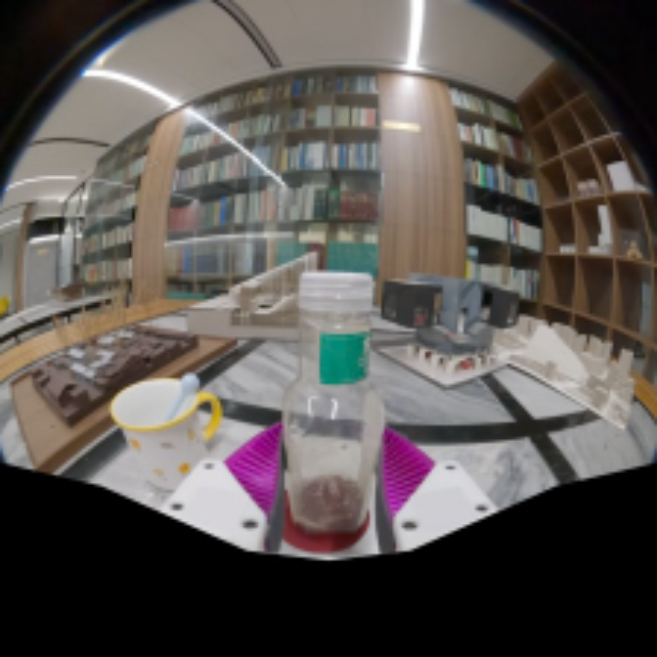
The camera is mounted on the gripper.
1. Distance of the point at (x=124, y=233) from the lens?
241.4cm
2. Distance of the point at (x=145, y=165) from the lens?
214.2cm
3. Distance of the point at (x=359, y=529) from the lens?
16.3cm
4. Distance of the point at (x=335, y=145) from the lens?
187.0cm
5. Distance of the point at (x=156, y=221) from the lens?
228.7cm
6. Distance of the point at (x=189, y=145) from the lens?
203.0cm
